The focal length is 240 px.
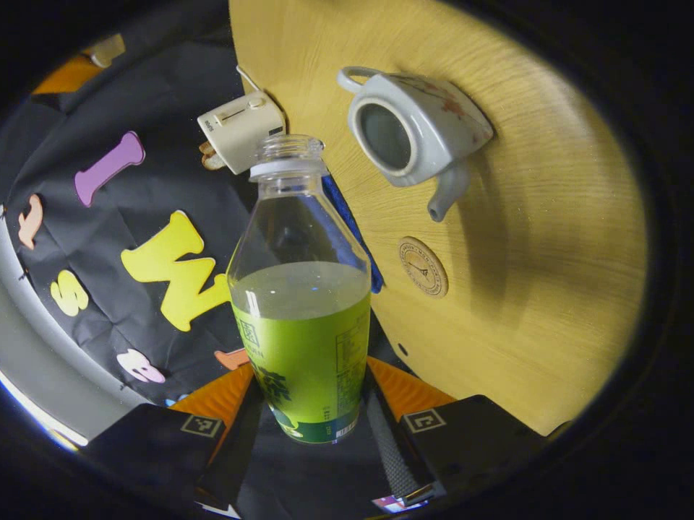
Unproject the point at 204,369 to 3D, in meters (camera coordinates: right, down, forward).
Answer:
(-0.488, 0.448, 0.616)

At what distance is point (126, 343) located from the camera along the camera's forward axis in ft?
1.64

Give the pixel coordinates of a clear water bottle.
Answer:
(301, 325)

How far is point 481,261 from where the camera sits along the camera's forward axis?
210mm

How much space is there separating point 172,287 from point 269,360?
0.64m

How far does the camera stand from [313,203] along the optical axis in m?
0.09

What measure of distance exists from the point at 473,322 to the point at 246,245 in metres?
0.31

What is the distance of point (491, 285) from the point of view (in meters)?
0.21

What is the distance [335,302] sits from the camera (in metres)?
0.08

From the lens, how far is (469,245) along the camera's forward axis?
0.21m

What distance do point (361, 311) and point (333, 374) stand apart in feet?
0.11

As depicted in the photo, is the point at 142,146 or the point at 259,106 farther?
the point at 142,146

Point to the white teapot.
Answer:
(424, 123)

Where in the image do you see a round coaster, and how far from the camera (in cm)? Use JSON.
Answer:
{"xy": [422, 267], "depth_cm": 33.3}

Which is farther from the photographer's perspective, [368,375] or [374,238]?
[374,238]

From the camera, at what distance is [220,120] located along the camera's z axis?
29.2 centimetres

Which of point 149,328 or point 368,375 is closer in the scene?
point 368,375

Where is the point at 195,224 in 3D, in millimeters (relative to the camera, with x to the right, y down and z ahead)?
(-401, -114, 516)

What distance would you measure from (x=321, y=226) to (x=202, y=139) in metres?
0.63

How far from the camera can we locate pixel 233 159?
14.84 inches
